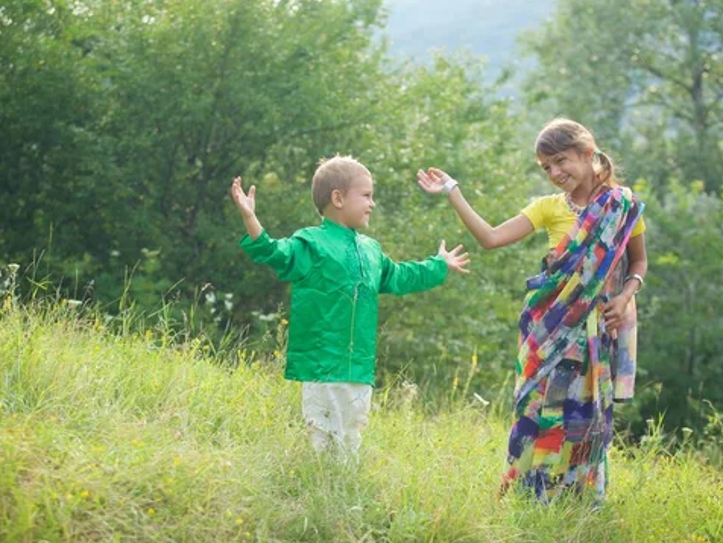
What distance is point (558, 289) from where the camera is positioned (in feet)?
16.4

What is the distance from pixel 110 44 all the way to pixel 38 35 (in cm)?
114

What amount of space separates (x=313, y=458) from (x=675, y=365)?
1781 centimetres

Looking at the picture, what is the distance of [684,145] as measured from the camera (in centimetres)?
2808

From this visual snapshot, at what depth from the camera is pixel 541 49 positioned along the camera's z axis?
1199 inches

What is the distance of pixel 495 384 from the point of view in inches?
573

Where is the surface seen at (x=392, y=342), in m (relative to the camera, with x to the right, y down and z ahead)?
(0.34, 0.77, 12.95)

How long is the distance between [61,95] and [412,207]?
416cm

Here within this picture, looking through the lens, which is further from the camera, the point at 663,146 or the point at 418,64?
the point at 663,146

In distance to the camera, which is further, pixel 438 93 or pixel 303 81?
pixel 438 93

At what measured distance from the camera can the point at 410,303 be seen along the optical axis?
43.6 feet

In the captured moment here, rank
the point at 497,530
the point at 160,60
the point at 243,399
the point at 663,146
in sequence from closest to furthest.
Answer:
the point at 497,530 < the point at 243,399 < the point at 160,60 < the point at 663,146

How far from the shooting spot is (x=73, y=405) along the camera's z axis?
15.2 ft

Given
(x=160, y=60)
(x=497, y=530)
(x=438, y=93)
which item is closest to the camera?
(x=497, y=530)

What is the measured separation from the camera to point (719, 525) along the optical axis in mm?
4950

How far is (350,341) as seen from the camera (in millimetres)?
4733

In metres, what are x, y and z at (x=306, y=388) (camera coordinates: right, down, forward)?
(-0.22, 0.47, 4.76)

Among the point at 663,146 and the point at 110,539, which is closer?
the point at 110,539

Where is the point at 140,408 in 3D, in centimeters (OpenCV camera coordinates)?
(-92, 57, 498)

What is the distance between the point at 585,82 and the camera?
28.9 m

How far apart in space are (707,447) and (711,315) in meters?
16.3

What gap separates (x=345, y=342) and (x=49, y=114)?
8.32 meters

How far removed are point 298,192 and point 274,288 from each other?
1095 mm
